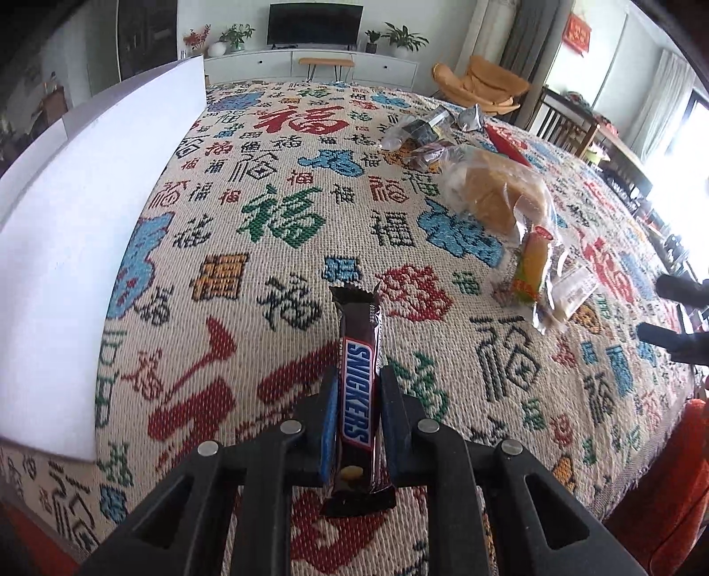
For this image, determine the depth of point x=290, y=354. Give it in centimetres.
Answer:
13
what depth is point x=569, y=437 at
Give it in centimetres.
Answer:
12
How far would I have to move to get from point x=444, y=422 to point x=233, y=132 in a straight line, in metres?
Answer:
0.35
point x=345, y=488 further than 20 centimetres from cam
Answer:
No.
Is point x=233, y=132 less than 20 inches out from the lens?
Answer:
Yes.
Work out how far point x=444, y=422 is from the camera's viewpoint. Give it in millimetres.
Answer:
125
